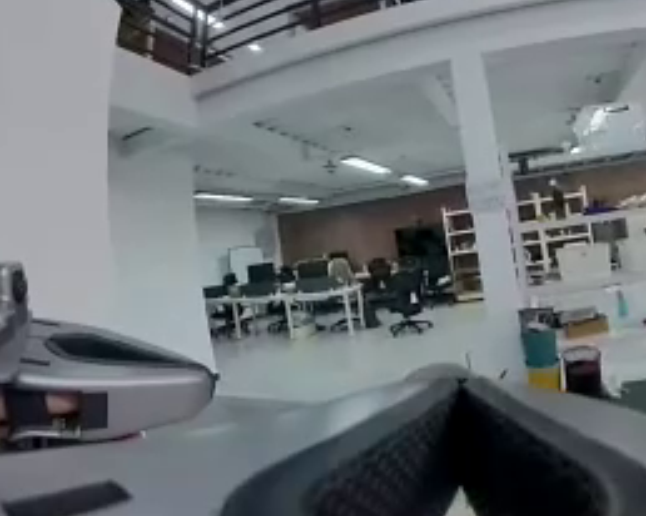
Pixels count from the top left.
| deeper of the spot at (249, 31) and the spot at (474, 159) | the spot at (249, 31) |
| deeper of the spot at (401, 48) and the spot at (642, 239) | the spot at (401, 48) |
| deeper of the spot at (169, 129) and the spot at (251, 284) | the spot at (251, 284) |
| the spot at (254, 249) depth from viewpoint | 7.30m |
